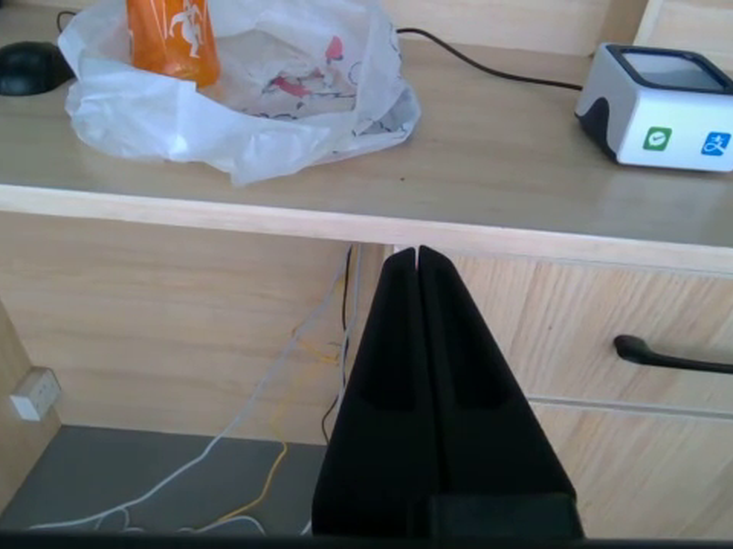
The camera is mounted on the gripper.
Q: how far between point column 483, row 64 and point column 98, row 334
Use metres.
A: 0.862 m or so.
Q: Depth order question: does point column 585, row 333 come after point column 238, row 517 going away from the camera? Reply YES or NO.
A: NO
Q: Depth of point column 29, row 272 from the viewer, in metres?
A: That's 0.897 m.
Q: How far does point column 483, row 64 lie from the point of view of this shot, in metres?
A: Around 0.554 m.
Q: Please estimate how far point column 238, row 517 lies from point column 529, row 115. Use metres.
A: It's about 0.984 m.
Q: the depth at point column 529, row 115, in metres?
A: Close to 0.430 m.
Q: Please tell me the depth of point column 98, row 334 as seen from the camera. Use metres.
A: The depth is 0.985 m.
Q: If you stretched a string from point column 29, row 272 straight to point column 486, row 299, how long would it be, in metres?
A: It's about 0.893 m.
